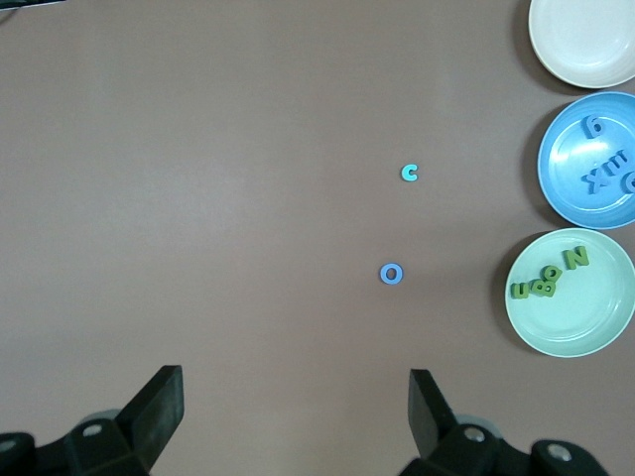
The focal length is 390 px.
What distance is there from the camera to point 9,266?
23.89 inches

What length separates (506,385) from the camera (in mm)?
613

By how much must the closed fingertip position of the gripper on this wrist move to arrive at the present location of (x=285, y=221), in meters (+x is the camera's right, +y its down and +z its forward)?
(-0.044, -0.094, 0.430)

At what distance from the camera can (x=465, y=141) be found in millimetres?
579

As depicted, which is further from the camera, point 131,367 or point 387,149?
point 131,367

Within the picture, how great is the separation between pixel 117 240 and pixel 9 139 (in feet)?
0.74

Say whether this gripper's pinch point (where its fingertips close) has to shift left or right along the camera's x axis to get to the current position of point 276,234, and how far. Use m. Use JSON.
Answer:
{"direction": "left", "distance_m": 0.058}

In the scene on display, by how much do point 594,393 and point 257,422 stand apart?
1.791 ft

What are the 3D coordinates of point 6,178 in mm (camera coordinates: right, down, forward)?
(-490, -99, 594)

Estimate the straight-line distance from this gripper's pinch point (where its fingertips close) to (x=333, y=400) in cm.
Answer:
49.6

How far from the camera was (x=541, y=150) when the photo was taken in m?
0.56

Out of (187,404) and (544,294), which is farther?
(187,404)

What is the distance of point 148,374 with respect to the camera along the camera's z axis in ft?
2.04

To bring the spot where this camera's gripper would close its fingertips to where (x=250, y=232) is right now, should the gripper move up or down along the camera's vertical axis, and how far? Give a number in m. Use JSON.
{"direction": "up", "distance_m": 0.077}

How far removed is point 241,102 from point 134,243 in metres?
0.28

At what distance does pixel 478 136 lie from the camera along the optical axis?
0.58 meters

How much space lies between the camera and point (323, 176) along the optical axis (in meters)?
0.59

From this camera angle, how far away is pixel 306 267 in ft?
1.97

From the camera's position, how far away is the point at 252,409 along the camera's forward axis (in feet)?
2.05

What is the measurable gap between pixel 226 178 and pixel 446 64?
0.37m

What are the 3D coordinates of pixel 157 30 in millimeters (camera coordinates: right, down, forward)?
(-245, -318, 571)

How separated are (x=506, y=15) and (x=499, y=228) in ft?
1.04

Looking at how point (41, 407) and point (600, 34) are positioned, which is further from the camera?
point (41, 407)

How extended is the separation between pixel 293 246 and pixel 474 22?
430mm

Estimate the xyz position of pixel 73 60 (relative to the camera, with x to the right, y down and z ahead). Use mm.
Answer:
(-373, -275, 576)
